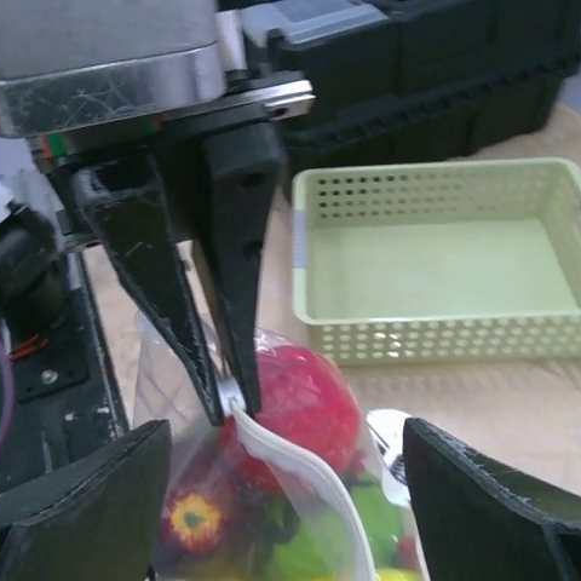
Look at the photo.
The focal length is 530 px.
Question: How far from the tips of my gripper is the food near <309, 406>? (Unit: millimeters) Return JSON.
Answer: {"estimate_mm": 97}

